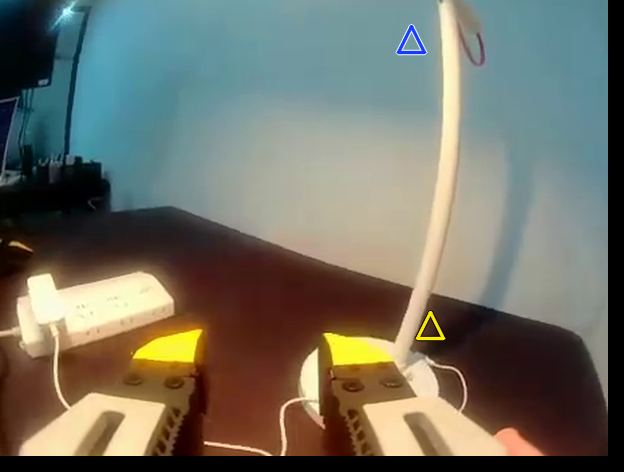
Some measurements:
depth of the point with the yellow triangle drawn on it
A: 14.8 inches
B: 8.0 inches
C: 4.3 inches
A: 14.8 inches
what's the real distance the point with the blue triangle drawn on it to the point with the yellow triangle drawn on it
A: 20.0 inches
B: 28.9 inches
A: 20.0 inches
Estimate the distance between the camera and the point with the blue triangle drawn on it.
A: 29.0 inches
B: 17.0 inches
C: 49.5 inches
B: 17.0 inches
